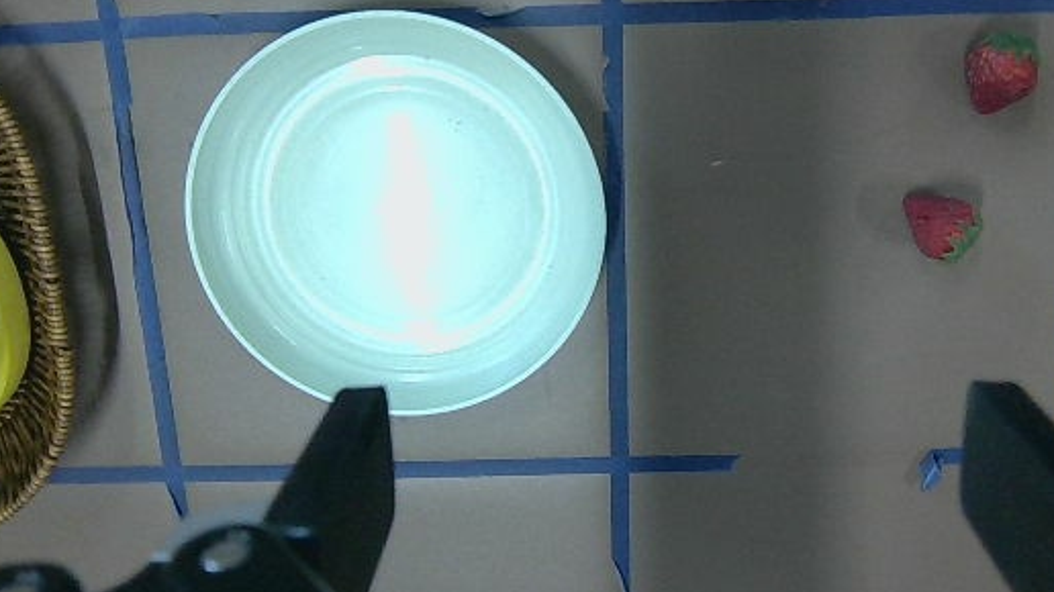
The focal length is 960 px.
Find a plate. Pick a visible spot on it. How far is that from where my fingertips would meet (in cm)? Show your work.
Where the fingertips would meet: at (675, 410), depth ~ 15.9 cm
Plate: at (397, 190), depth ~ 46.3 cm
Forward = object depth - fingertip depth = 46.3 - 15.9 = 30.4 cm
Right of the fingertips ~ -11.3 cm
Down from the fingertips ~ -3.3 cm
Straight-line distance = sqrt(forward**2 + right**2 + down**2) = sqrt(30.4**2 + (-11.3)**2 + (-3.3)**2) = 32.6 cm
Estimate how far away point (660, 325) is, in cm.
48.6
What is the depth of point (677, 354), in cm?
49.0
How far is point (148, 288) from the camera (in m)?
0.482
